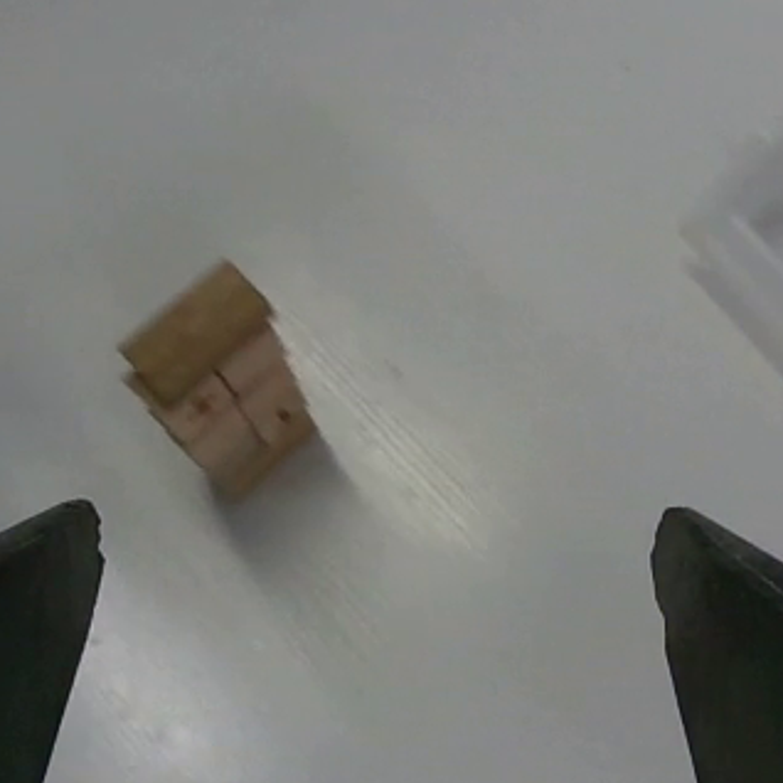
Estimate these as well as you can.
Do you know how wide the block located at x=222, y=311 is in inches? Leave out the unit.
1.3

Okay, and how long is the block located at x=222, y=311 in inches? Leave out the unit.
2.3

